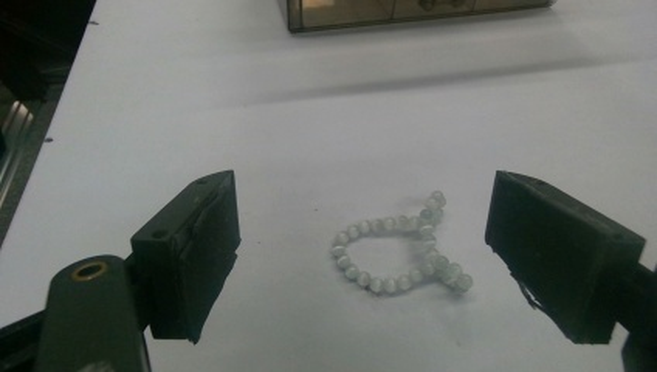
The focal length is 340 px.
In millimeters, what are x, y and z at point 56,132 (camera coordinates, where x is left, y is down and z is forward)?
(154, -31, 189)

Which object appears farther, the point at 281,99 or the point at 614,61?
the point at 614,61

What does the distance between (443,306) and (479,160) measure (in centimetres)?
8.8

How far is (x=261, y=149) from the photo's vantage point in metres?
0.185

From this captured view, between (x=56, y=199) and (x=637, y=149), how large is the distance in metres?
0.315

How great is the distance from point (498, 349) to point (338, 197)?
9.1 cm

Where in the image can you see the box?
(403, 13)

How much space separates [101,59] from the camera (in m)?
0.231

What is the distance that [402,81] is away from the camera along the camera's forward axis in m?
0.225

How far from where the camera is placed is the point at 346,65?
0.234m

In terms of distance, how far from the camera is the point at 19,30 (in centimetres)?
101.6

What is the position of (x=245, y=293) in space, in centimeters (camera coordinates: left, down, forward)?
(3.4, 4.4, 13.7)

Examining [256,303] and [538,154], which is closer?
[256,303]

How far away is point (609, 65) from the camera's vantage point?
0.244 meters

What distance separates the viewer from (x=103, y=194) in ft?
0.540

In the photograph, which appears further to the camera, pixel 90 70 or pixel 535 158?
pixel 90 70

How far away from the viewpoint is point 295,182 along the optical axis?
0.172 metres

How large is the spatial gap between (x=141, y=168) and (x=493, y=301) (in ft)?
0.587
